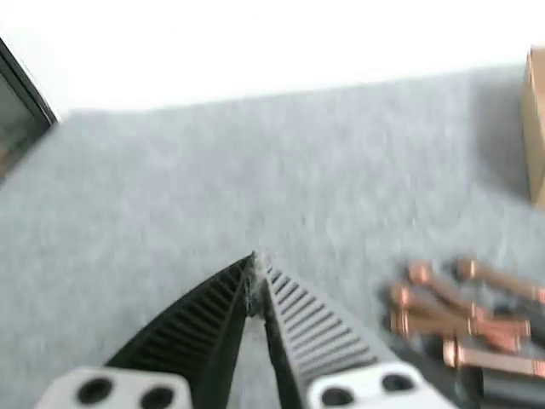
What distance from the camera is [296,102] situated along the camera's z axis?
18.95 inches

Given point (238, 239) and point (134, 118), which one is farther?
point (134, 118)

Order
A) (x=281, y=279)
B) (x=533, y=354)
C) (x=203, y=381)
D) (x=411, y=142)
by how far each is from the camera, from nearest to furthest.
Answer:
(x=203, y=381) → (x=281, y=279) → (x=533, y=354) → (x=411, y=142)

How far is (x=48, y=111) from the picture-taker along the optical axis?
607mm

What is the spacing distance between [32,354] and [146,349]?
0.29 meters

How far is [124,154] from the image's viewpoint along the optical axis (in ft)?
1.61

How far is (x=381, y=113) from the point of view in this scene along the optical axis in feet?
1.39

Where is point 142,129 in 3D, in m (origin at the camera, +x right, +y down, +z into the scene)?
(-0.179, -0.102, 0.527)

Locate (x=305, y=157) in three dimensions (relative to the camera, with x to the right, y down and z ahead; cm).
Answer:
(3.4, -4.8, 40.1)

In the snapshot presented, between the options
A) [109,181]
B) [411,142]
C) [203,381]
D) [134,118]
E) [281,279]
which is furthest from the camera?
[134,118]

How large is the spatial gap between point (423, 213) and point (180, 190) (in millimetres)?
243

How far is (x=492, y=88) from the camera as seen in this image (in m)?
0.41

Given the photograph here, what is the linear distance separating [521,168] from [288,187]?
20.1 centimetres

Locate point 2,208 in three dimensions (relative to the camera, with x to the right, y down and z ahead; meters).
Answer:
(-0.329, 0.006, 0.468)

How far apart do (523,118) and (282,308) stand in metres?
0.36

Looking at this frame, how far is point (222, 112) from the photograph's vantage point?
507 millimetres

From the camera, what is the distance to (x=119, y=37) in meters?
0.50

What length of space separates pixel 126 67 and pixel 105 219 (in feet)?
0.79

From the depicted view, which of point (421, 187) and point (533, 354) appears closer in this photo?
point (533, 354)

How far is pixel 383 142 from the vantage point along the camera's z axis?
38.9 centimetres

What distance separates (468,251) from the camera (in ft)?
0.92

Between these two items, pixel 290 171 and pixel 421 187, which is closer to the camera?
pixel 421 187

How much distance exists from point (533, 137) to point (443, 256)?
0.12 metres
